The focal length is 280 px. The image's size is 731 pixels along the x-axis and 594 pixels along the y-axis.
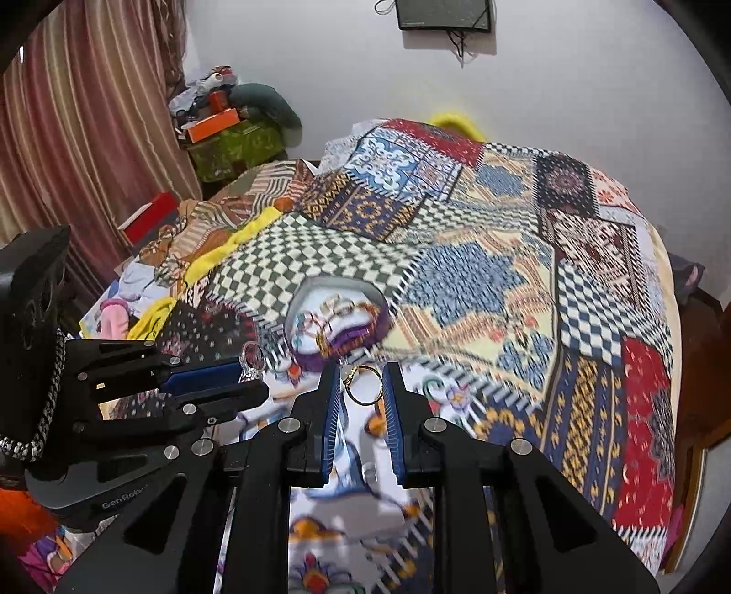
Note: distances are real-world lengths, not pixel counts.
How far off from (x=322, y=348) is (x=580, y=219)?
530 mm

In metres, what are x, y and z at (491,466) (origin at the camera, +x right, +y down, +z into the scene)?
(0.037, 0.045, 0.062)

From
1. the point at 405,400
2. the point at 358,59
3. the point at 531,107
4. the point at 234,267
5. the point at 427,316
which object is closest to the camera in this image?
the point at 405,400

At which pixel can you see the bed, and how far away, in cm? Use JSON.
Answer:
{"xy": [525, 283], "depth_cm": 25.4}

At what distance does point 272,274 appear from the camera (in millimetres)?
350

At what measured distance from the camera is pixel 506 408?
0.179m

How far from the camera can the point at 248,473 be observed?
58 mm

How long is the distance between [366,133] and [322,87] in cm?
104.4

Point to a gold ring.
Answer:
(364, 385)

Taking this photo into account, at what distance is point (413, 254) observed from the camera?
1.111 feet

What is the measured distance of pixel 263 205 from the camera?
35.50 inches

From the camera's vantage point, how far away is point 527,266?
10.84 inches

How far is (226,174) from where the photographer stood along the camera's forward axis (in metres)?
1.385

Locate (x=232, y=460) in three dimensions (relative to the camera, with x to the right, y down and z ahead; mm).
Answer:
(-35, 45, 66)

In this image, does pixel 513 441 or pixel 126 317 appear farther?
pixel 126 317

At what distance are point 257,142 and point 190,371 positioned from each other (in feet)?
5.339

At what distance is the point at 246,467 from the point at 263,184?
1.091 metres

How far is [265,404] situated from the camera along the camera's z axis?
228mm

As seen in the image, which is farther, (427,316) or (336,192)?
(336,192)
